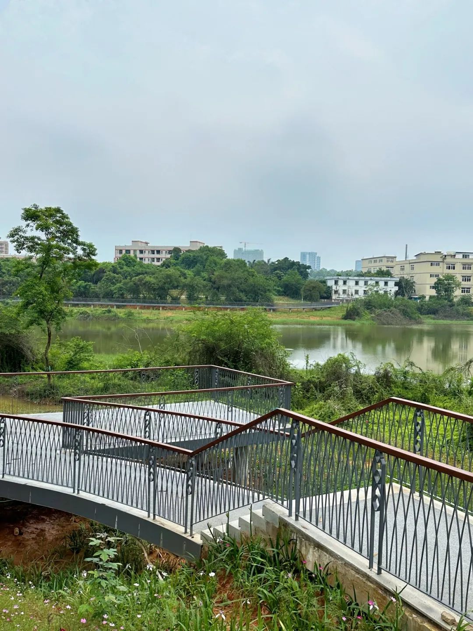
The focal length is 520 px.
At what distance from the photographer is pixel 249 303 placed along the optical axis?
5706 cm

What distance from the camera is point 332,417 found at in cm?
1313

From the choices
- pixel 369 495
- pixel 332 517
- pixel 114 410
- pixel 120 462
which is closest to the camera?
pixel 332 517

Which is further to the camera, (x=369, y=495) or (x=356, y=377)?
(x=356, y=377)

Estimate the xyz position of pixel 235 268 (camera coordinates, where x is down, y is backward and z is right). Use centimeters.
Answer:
(-556, -6109, -8)

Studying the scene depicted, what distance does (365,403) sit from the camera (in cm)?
1602

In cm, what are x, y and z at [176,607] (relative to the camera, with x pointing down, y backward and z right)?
(228, -404, -47)

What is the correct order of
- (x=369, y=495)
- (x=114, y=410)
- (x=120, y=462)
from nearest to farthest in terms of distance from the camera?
(x=369, y=495)
(x=120, y=462)
(x=114, y=410)

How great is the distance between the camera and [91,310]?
153ft

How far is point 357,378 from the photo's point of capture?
16.8m

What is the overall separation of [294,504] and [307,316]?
168 feet

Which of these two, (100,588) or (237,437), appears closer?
(100,588)

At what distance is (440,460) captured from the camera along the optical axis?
6074 mm

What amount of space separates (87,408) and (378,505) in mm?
5745

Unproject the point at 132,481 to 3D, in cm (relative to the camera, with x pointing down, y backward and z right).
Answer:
(213, -663, -133)

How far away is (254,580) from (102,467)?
9.58ft

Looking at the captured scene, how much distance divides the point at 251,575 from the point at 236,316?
14044mm

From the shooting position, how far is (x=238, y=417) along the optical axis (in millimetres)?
11156

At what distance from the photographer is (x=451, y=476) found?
3213 millimetres

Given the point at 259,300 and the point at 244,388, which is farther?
the point at 259,300

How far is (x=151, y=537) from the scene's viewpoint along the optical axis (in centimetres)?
556

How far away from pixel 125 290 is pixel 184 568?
2005 inches

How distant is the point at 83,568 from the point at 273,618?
3.49 metres
